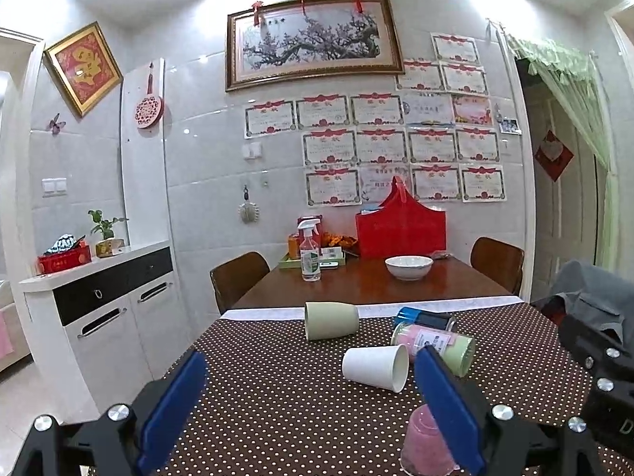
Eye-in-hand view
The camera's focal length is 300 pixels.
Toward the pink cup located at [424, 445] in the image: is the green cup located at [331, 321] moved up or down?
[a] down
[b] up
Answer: a
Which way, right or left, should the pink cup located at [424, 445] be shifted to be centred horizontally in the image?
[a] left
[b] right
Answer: a
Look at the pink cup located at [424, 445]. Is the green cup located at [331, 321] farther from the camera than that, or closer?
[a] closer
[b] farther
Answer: b
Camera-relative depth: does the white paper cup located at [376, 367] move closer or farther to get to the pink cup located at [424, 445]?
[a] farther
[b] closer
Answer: b
